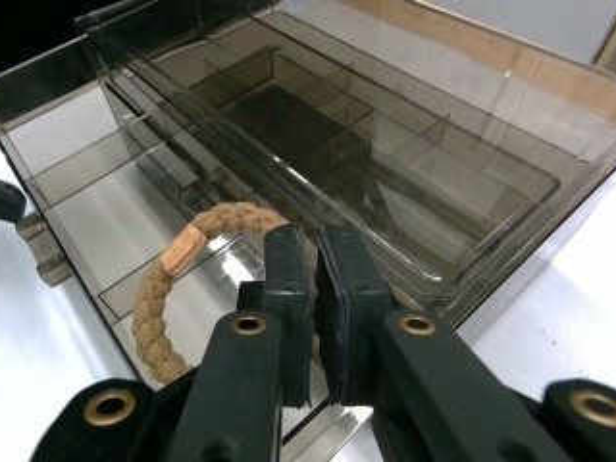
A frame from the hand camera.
What is the depth value of pixel column 382, row 77? (Unit: cm) Round it.
Answer:
24 centimetres
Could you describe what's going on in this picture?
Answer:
A black gripper with brass-coloured rings at its joints is holding a tan braided rope loop over a smoky, see-through plastic case. The case is split into compartments and sits on a white surface.
Give the range difference of pixel column 108, row 85 relative to pixel column 287, row 316. (Unit: cm) Round it.
Answer:
16 centimetres
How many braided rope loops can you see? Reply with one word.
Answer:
One
Let me know whether the spot at pixel column 85, row 216 is farther from the camera than 20 centimetres. Write 1 for yes and 0 for no.
Answer:
1
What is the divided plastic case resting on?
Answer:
A white surface.
